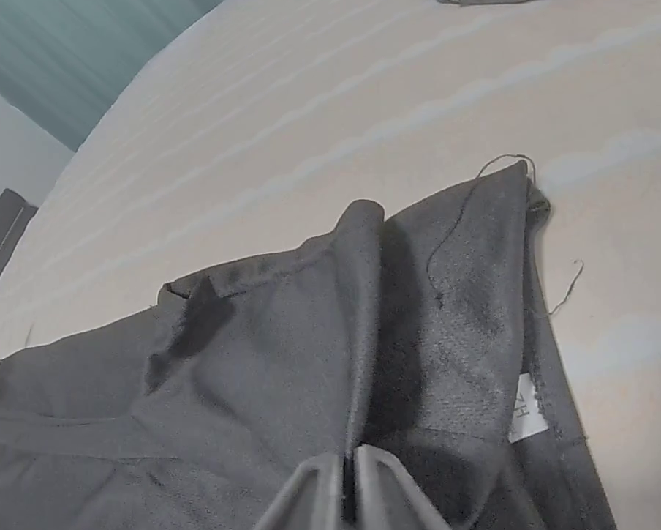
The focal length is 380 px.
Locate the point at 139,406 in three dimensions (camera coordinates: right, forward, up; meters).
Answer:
(-0.113, 0.204, -0.084)

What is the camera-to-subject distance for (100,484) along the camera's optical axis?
0.656ft

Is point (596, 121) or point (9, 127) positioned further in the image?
point (9, 127)

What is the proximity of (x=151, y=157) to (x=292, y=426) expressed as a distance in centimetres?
45.2

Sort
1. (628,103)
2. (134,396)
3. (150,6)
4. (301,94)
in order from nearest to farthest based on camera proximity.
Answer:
1. (628,103)
2. (134,396)
3. (301,94)
4. (150,6)

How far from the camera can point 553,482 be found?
9.0cm

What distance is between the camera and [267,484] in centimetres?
13.6

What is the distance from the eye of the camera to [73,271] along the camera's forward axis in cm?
43.6

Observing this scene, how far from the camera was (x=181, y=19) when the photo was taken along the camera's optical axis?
56.73 inches

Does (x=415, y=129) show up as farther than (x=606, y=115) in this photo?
Yes

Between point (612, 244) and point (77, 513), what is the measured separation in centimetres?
33.1

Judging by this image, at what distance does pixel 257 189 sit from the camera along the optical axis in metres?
0.26

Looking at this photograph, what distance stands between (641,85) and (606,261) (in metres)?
0.10

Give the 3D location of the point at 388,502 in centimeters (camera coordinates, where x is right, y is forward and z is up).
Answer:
(1.3, 7.5, -5.2)

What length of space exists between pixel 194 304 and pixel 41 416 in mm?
225

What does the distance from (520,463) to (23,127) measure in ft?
9.47

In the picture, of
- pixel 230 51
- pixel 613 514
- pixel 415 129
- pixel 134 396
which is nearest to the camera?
pixel 613 514

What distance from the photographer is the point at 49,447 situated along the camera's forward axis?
0.822ft

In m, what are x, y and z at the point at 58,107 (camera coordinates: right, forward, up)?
(-1.654, 1.895, 0.942)

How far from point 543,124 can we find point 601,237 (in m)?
0.07

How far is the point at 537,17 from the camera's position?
0.644 feet

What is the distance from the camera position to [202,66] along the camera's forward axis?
23.92 inches
